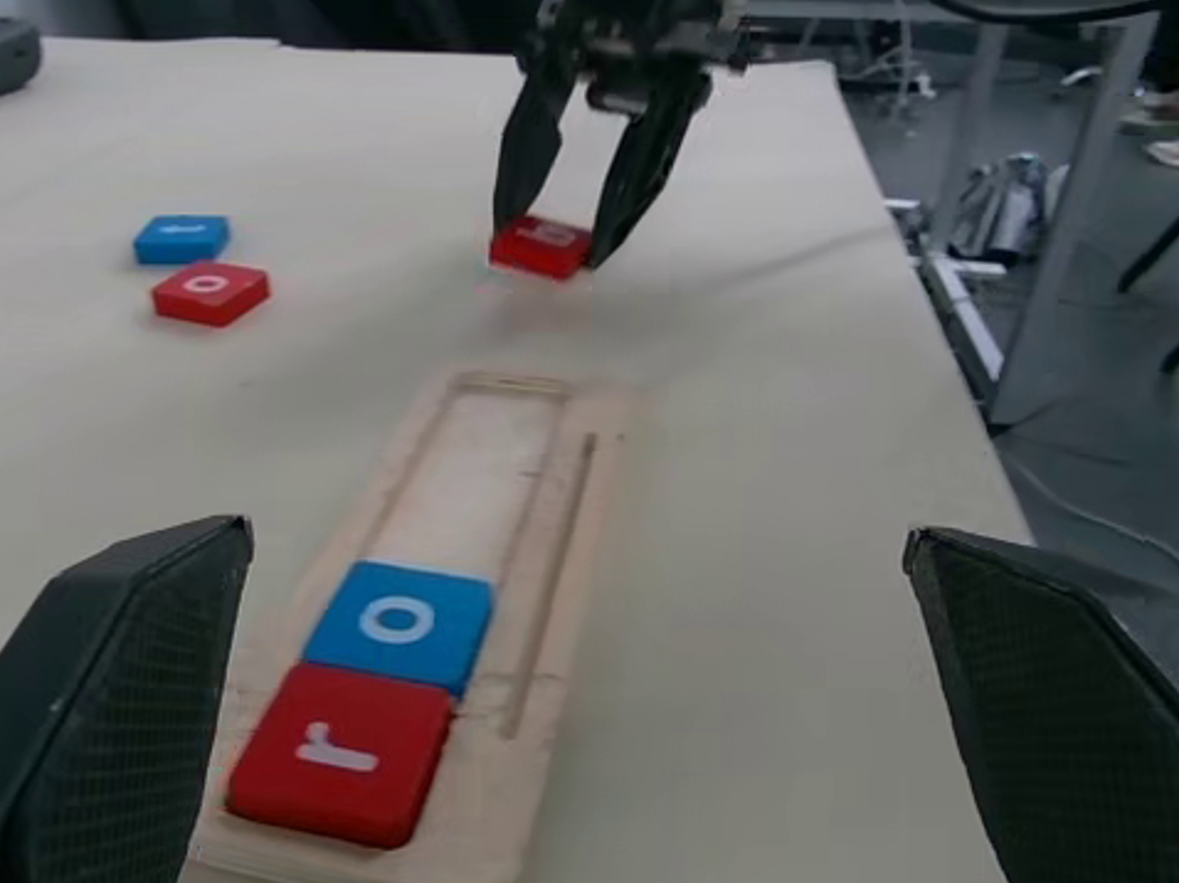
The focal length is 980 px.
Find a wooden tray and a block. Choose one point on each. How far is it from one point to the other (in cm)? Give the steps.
Wooden tray: at (494, 479), depth ≈ 25.7 cm
Block: at (341, 755), depth ≈ 17.0 cm
Offset across the image ≈ 5.6 cm
Depth offset = 25.7 - 17.0 = 8.7 cm
Straight-line distance = sqrt(offset across the image^2 + depth offset^2) = sqrt(5.6^2 + 8.7^2) = 10.3 cm
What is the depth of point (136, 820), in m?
0.07
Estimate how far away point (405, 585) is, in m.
0.21
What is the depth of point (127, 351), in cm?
32.2
